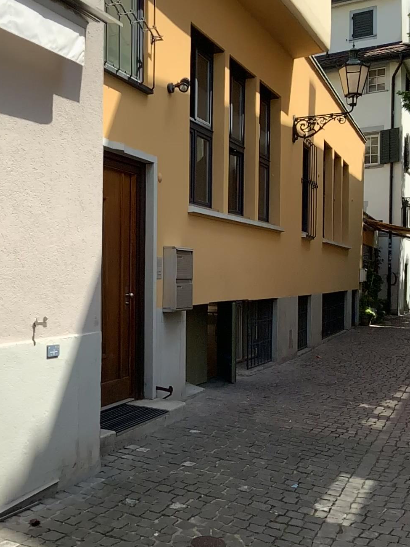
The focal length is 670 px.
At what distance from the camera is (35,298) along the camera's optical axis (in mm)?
4108

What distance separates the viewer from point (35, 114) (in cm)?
406

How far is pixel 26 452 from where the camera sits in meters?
4.03

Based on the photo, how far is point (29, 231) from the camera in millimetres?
4033

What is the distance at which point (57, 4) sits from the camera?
4.07 m

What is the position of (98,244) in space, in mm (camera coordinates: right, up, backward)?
(-743, 204, -4699)

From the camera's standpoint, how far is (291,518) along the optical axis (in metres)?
4.06

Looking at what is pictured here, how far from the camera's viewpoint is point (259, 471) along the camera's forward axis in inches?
193

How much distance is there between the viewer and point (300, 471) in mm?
4959

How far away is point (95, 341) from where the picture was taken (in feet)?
15.1
